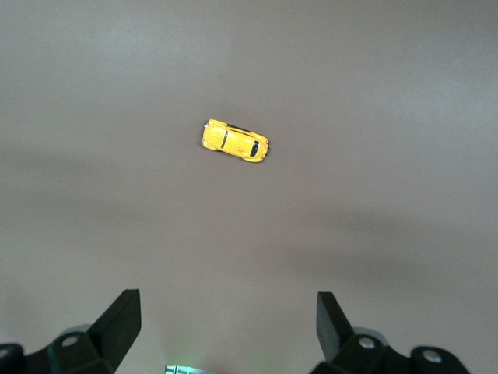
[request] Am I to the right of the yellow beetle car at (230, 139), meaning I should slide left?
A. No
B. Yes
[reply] B
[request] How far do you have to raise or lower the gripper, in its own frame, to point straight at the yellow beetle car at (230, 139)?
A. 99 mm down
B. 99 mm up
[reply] B
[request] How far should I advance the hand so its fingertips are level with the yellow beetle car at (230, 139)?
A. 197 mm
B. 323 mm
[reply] B
